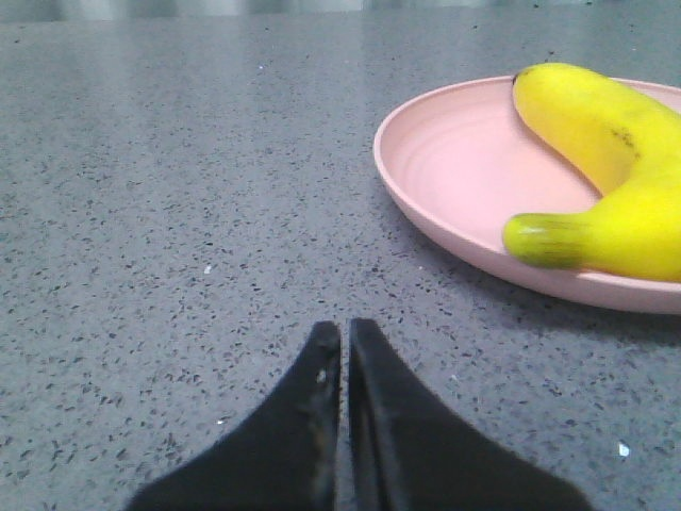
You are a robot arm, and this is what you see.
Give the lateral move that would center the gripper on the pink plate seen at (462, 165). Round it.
I'd say 7 centimetres to the right.
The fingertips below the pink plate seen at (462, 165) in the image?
Yes.
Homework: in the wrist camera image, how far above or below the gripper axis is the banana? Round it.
Jog 3 centimetres up.
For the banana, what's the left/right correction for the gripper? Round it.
Around 12 centimetres to the right.
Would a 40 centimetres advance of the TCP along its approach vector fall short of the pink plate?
no
